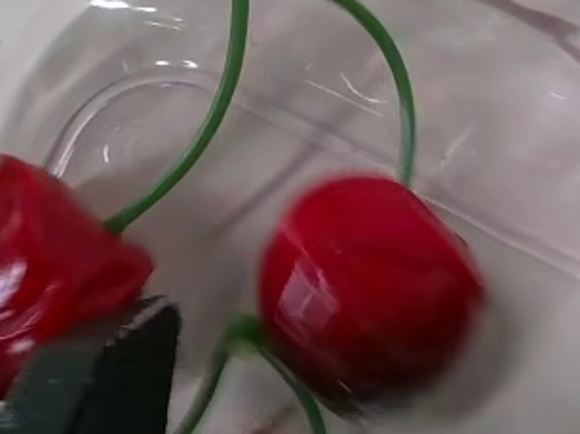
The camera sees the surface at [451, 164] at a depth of 118 mm.
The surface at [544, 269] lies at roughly 114 mm from the camera.
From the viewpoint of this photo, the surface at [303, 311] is 101 mm away.
